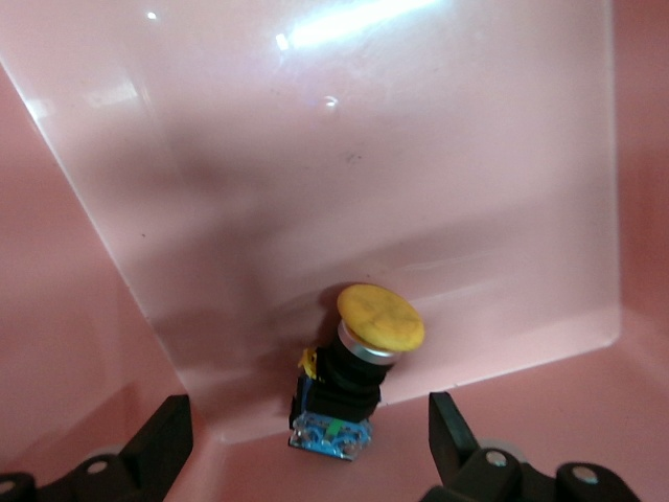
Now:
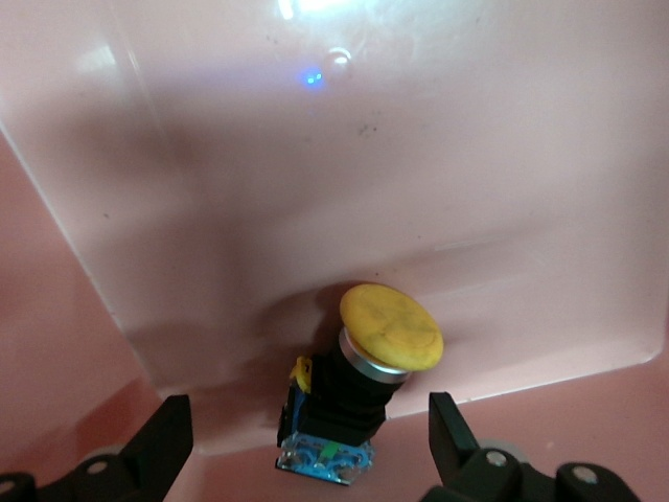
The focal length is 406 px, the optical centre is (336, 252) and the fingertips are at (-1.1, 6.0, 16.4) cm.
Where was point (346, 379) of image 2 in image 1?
[345, 364]
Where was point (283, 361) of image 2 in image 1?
[292, 354]
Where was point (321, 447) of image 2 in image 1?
[326, 425]
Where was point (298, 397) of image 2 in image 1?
[305, 384]
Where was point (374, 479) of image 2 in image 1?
[374, 454]
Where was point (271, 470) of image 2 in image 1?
[284, 451]
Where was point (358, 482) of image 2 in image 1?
[359, 457]
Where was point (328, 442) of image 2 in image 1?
[333, 420]
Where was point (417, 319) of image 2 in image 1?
[402, 311]
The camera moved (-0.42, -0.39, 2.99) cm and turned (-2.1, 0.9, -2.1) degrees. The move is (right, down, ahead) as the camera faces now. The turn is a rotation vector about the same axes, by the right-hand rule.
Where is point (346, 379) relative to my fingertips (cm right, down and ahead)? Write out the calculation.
Same point in image 1: (345, 364)
Lens distortion: small
Without the rotation = (345, 364) rotated by (2.1, -0.9, 2.1) degrees = (335, 348)
Parallax in y = 348 − 379 = -31 px
Pixels from centre = 348 − 252 = 96 px
Depth = (focal length × move down − pixels from centre × move ahead) / parallax = (406 × (-0.39) − 96 × 2.99) / (-31) = (-158.34 − 287.04) / (-31) = -445.38 / (-31) = 14.4 cm
Right of the camera = (x − centre x) × depth / focal length = (346 − 336) × 14.4 / 406 = 0.4 cm
Down from the camera = (y − centre y) × depth / focal length = (379 − 252) × 14.4 / 406 = 4.5 cm
Offset = (right, down, depth) − fingertips = (0.4, 4.5, 14.4) − (-1.1, 6.0, 16.4) = (1.5, -1.5, -2.0) cm
Between the fingers? maybe
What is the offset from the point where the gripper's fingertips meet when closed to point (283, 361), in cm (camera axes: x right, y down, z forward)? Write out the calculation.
Same point in image 1: (292, 354)
Lens distortion: small
Without the rotation = (292, 354) rotated by (2.1, -0.9, 2.1) degrees = (283, 337)
Parallax in y = 337 − 361 = -24 px
Pixels from centre = 337 − 252 = 85 px
Depth = (focal length × move down − pixels from centre × move ahead) / parallax = (406 × (-0.39) − 85 × 2.99) / (-24) = (-158.34 − 254.15) / (-24) = -412.49 / (-24) = 17.2 cm
Right of the camera = (x − centre x) × depth / focal length = (283 − 336) × 17.2 / 406 = -2.2 cm
Down from the camera = (y − centre y) × depth / focal length = (361 − 252) × 17.2 / 406 = 4.6 cm
Offset = (right, down, depth) − fingertips = (-2.2, 4.6, 17.2) − (-1.1, 6.0, 16.4) = (-1.1, -1.4, 0.8) cm
Between the fingers? maybe
